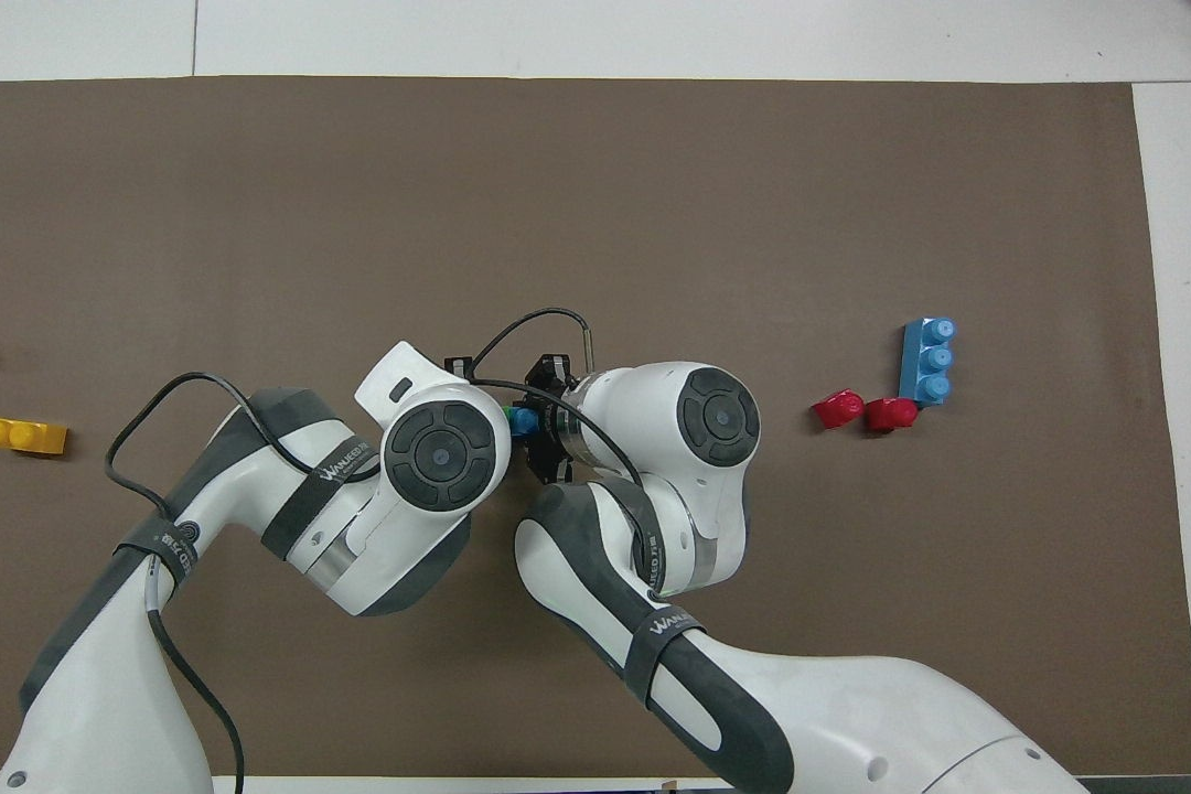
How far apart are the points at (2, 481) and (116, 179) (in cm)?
36.7
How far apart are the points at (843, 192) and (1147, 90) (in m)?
0.39
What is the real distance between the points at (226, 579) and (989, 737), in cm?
72.1
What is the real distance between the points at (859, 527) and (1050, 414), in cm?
25.3
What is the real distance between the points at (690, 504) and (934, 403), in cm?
44.5
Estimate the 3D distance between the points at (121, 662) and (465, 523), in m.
0.22
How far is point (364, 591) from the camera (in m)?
0.50
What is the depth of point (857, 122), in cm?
89.2
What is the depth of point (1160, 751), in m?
0.81
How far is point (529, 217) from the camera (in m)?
0.89
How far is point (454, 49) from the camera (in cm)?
90.6
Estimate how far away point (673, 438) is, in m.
0.52
